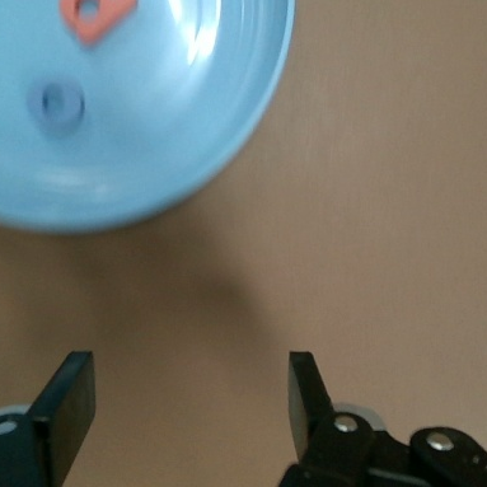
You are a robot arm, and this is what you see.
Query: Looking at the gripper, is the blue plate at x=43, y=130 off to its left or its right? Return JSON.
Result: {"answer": "left"}
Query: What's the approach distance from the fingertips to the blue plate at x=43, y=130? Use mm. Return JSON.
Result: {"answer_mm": 70}
